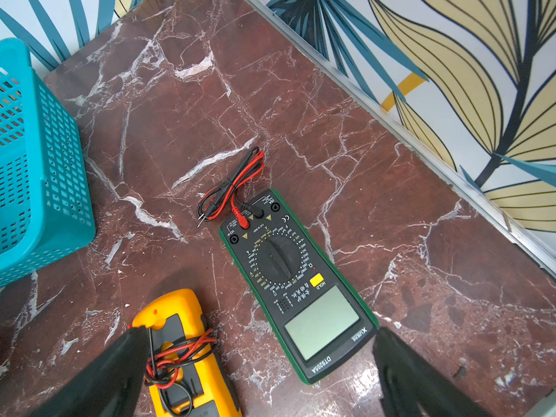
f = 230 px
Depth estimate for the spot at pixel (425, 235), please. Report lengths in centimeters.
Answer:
Approximately 26.7 centimeters.
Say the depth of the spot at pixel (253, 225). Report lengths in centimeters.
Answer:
Maybe 25.6 centimeters.
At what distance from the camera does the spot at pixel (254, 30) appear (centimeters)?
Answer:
That's 35.4 centimeters.
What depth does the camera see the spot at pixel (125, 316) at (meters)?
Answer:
0.267 meters, roughly.
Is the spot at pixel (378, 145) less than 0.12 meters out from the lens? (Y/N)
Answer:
N
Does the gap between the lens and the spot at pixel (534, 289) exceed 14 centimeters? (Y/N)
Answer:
Y
